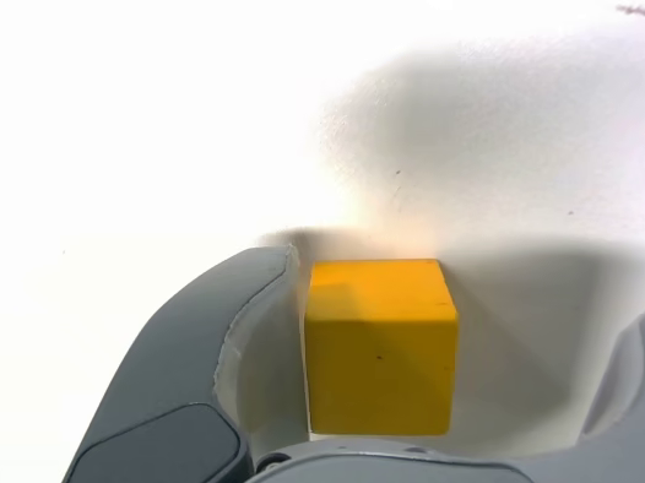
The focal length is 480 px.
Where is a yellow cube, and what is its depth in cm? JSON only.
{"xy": [380, 349], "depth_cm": 12.1}
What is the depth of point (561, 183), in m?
0.142
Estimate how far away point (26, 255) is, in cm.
17.6
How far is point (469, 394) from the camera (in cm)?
18.0
